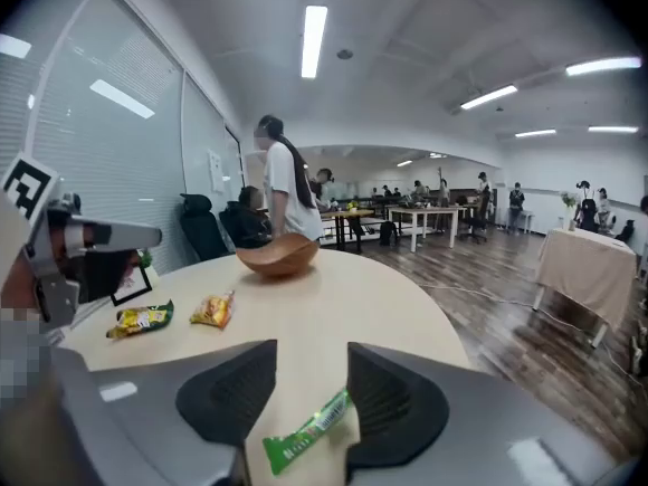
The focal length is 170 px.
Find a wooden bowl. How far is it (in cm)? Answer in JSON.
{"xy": [288, 256], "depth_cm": 38.3}
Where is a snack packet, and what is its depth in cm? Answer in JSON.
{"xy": [213, 311], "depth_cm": 26.6}
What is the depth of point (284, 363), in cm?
19.6
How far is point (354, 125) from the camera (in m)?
2.806
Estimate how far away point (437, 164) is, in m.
3.549
